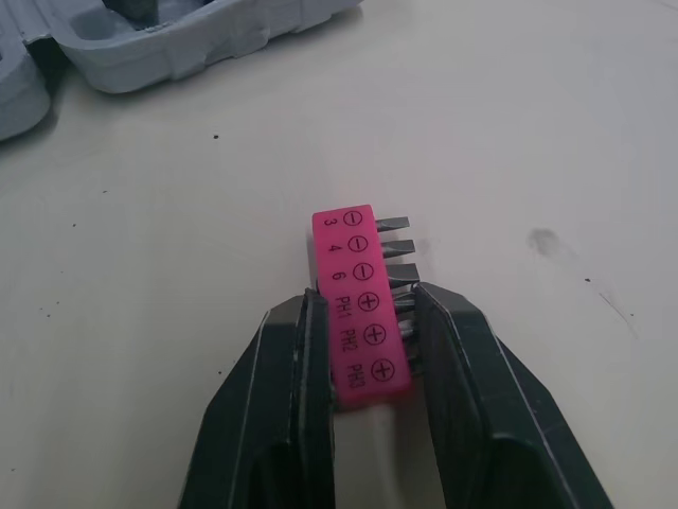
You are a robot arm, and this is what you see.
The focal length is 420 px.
Measure the straight-line distance from the pink bit holder seen at (x=356, y=248) to the spot at pixel (x=157, y=36). Use a full sentence.
=> From the pink bit holder seen at (x=356, y=248) to the spot at pixel (x=157, y=36) it is 96 millimetres.
Taking 200 millimetres as the threshold, is the pink bit holder seen at (x=356, y=248) beyond it from the camera?
=> No.
What depth does the camera see the spot at pixel (x=226, y=205) at? Use a full sentence.
=> Along the camera's viewing axis, the spot at pixel (x=226, y=205) is 117 millimetres out.
If I'm looking through this camera, how far away is the spot at pixel (x=557, y=306)? Use a full sentence.
=> Along the camera's viewing axis, the spot at pixel (x=557, y=306) is 99 millimetres out.
distance from camera to the spot at pixel (x=75, y=353)? Tell me briefly.
=> The depth of the spot at pixel (x=75, y=353) is 94 millimetres.
